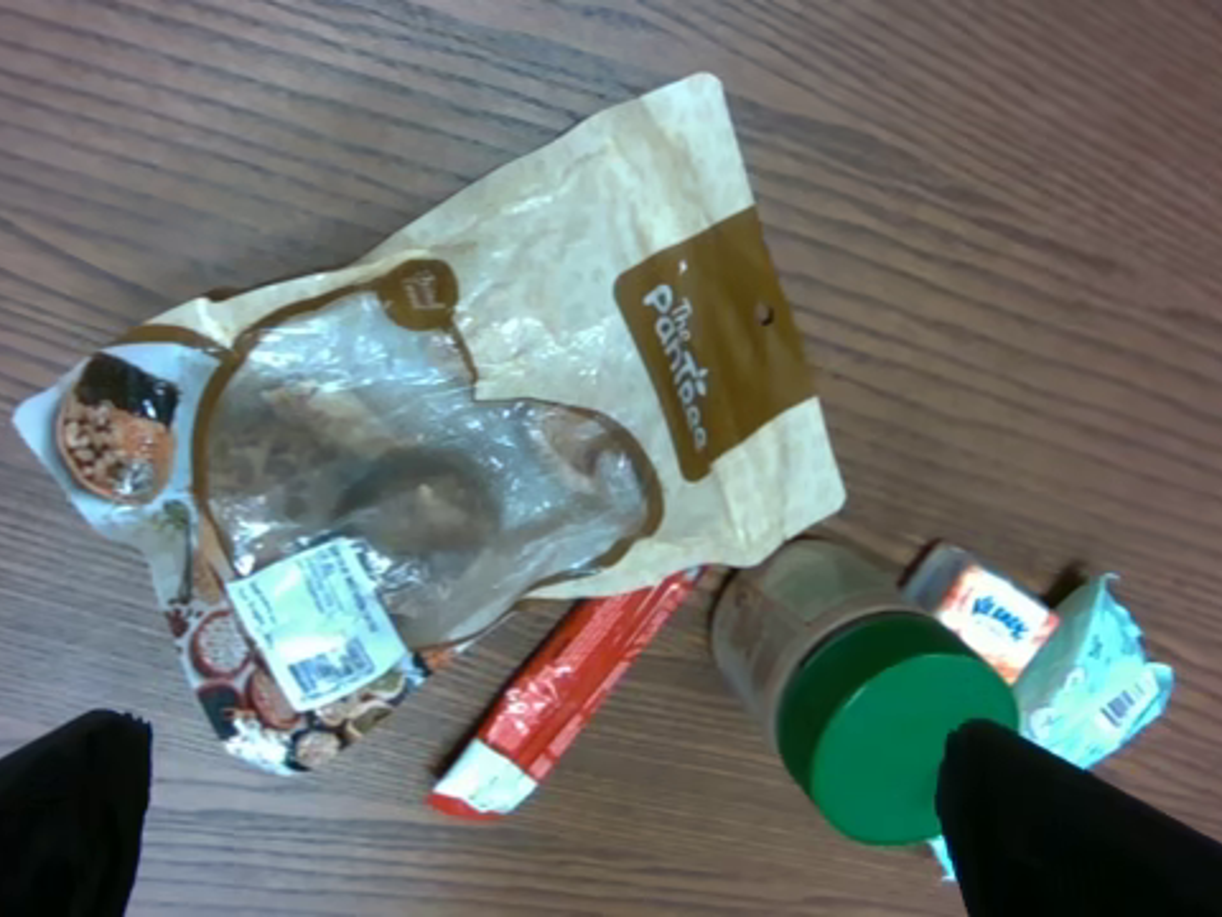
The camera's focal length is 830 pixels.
How wide do my fingers need to spread to hold the white label near (309, 607), in centimeters? A rough figure will do. Reply in plain English. I'd say 4 cm.
If you measured straight from the brown label near (698, 294) to the white label near (309, 607) with a ruler, what would you get, in centimeters? A rough figure will do. Reply in plain English. I'd say 15 cm.
How far is the brown label near (698, 294) from where the picture was taken, in centimeters? A rough figure will do. Reply in plain English. 26 cm from the camera.
